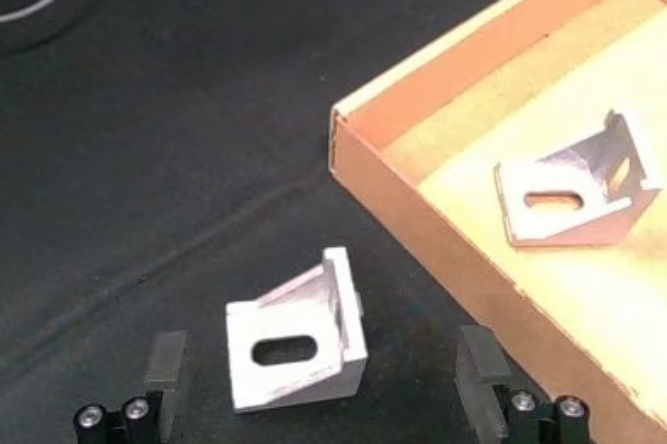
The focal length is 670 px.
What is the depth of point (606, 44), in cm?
30.9
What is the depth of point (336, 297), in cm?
20.1
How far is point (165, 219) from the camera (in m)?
0.257
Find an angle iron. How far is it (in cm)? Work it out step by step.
Position in the image: (295, 334)
Edge pixels: (286, 281), (303, 402)
Apparent span = √((303 - 286)² + (402 - 281)²) = 122 px
Actual span ≈ 3.7 cm
Depth = focal length · actual span / apparent span = 670 · 3.7 / 122 = 20.3 cm
